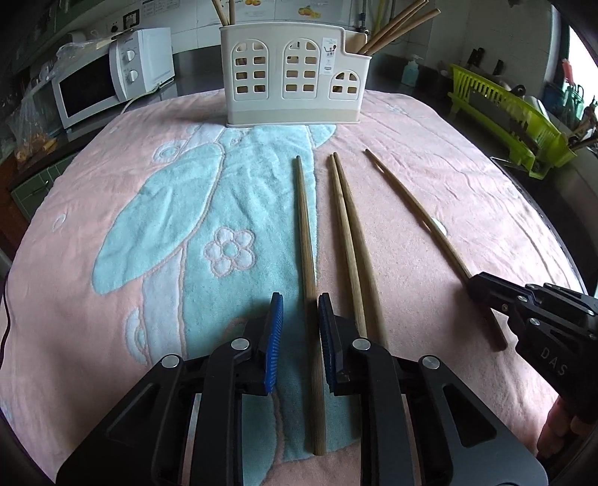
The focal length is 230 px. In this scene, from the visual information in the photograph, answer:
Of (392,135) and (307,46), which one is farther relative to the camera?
(392,135)

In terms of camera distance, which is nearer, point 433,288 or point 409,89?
point 433,288

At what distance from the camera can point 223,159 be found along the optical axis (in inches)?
8.72

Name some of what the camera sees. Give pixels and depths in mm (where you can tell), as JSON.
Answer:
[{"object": "cream utensil holder", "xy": [295, 75], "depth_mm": 233}, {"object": "green dish rack", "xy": [512, 120]}, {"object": "white microwave", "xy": [108, 86]}]

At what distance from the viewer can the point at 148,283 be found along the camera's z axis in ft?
0.429

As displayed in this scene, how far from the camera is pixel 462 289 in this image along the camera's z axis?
142mm

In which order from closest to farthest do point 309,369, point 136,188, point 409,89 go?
point 309,369 < point 136,188 < point 409,89

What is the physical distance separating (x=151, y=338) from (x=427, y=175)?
299 mm

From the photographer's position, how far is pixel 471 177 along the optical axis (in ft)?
0.807

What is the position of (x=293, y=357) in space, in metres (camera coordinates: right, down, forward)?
(-0.004, 0.062, 0.113)

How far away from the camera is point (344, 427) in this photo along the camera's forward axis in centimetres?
8.8

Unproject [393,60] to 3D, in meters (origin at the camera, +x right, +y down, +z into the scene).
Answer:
(0.457, -0.902, 0.812)

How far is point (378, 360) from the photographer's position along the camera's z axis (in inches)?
2.66

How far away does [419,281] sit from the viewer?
146 millimetres

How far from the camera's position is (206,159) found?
22.1 centimetres

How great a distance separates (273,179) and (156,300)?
0.459 feet

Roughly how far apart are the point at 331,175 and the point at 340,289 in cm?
11.8

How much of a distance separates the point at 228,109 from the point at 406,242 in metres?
0.270
